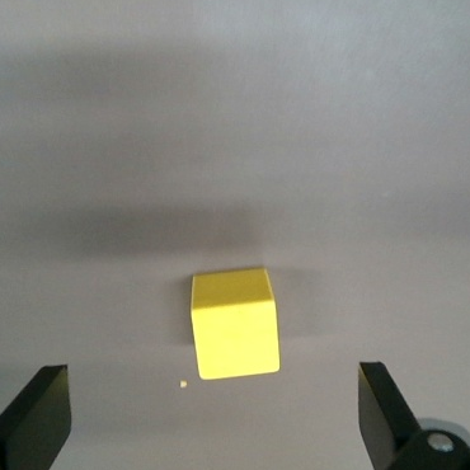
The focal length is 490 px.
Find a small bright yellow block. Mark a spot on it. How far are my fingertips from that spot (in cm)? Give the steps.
Where the fingertips would meet: at (214, 372), depth ≈ 16.4 cm
Small bright yellow block: at (234, 313), depth ≈ 29.0 cm
Forward = object depth − fingertip depth = 29.0 − 16.4 = 12.6 cm
Right of the fingertips ≈ 0.3 cm
Down from the fingertips ≈ 1.1 cm
Straight-line distance = √(forward² + right² + down²) = √(12.6² + 0.3² + 1.1²) = 12.7 cm
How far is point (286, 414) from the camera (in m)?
0.372
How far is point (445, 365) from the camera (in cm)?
36.4
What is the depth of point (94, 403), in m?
0.363
